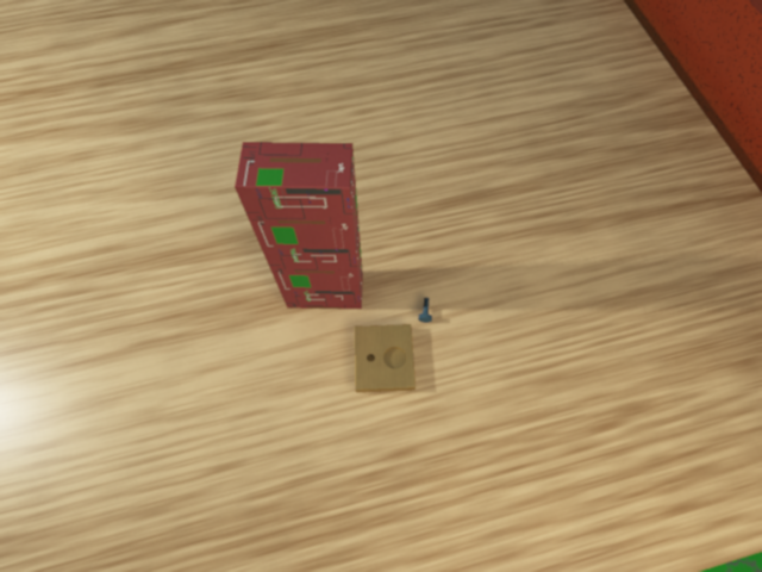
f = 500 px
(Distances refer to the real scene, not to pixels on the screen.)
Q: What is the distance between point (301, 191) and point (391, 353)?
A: 8.4 in.
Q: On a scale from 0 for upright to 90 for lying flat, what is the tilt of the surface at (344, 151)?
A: 89°.
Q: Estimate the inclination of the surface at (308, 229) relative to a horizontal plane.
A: 90°.
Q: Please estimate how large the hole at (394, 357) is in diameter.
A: 0.9 in.
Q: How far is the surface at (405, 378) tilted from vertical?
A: 90°.
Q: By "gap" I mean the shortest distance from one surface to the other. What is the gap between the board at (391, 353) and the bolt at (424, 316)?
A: 0.4 in.
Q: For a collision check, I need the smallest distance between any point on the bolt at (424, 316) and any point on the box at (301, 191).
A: 2.3 in.
